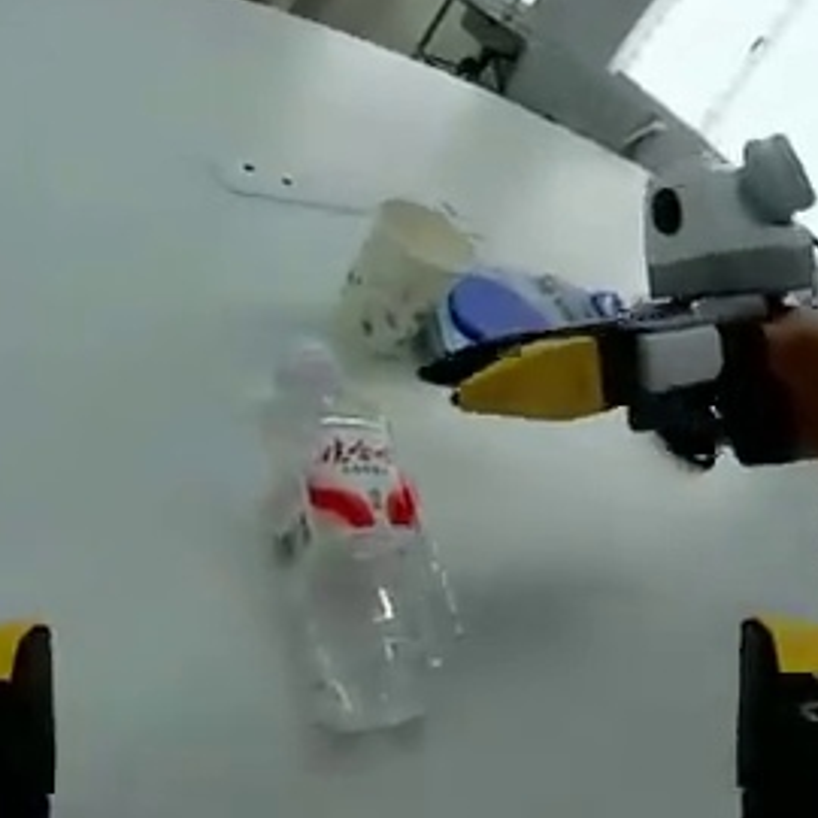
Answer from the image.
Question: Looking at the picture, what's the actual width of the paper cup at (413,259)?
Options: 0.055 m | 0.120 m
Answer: 0.055 m

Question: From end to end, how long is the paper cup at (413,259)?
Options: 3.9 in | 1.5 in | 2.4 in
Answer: 3.9 in

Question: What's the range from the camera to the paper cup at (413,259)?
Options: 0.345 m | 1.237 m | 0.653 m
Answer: 0.345 m

